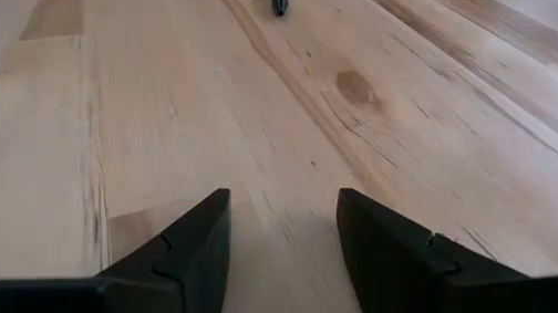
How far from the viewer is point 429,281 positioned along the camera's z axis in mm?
63

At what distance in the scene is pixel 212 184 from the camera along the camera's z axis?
0.390 ft

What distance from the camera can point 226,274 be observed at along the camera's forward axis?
96 mm

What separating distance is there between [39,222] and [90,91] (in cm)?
6.7

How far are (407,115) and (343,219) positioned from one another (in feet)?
0.239

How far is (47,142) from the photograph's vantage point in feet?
0.413

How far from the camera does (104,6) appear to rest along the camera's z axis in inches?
8.12

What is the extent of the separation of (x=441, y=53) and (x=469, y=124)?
0.059m

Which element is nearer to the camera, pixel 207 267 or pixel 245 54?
pixel 207 267

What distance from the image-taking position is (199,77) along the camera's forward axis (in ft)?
0.529

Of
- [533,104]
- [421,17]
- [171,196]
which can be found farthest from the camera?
[421,17]

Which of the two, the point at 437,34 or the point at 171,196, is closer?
the point at 171,196

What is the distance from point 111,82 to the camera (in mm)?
154

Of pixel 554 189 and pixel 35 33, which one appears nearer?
pixel 554 189

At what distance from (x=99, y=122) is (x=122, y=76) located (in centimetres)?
3.1

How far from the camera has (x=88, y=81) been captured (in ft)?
0.503

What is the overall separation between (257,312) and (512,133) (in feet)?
0.415

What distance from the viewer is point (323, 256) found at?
0.343 feet

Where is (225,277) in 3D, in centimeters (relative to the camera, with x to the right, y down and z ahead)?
(-1.4, 3.1, 9.3)

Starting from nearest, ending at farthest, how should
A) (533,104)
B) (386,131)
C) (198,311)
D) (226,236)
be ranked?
1. (198,311)
2. (226,236)
3. (386,131)
4. (533,104)

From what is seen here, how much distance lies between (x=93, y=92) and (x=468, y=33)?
207mm

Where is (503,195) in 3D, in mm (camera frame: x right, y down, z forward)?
(76, 13, 127)

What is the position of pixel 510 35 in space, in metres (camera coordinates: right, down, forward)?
(0.136, -0.071, 0.216)
